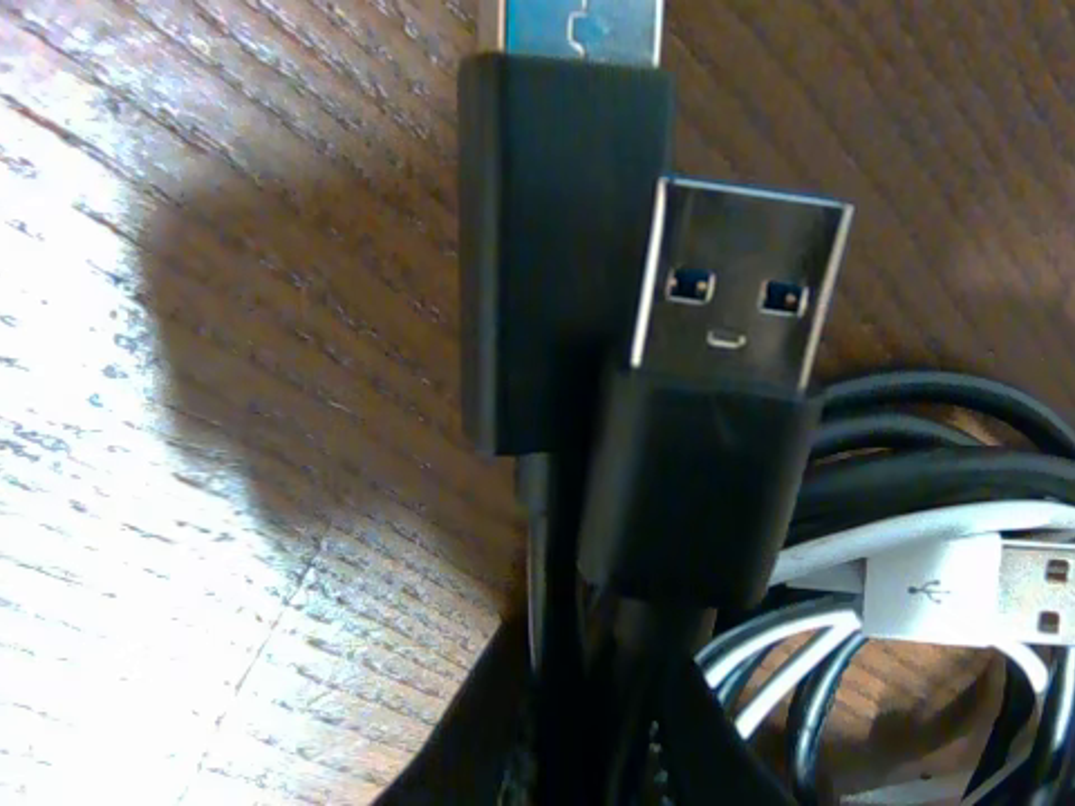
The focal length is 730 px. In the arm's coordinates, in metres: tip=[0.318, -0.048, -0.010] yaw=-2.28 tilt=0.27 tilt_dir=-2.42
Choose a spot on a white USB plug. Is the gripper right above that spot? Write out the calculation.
White USB plug: at (997, 587)
Going straight down, the gripper lands at: (580, 661)
Gap right in the image ≈ 0.051 m
Gap up in the image ≈ 0.011 m
Image right, in the arm's axes = (cos(yaw), sin(yaw)) = (cos(-2.28), sin(-2.28)) = (-0.651, -0.759)
Image up, in the arm's axes = (-sin(yaw), cos(yaw)) = (0.759, -0.651)
Move = gap right * image right + gap up * image up = 0.051 * (-0.651, -0.759) + 0.011 * (0.759, -0.651) = (-0.025, -0.046) m
New position = tip + move = (0.318, -0.048) + (-0.025, -0.046) = (0.293, -0.094) m
Distance to move = sqrt((-0.025)^2 + (-0.046)^2) = 0.052 m
Lined up (within 0.02 m)? 0.052 >= 0.02, so no
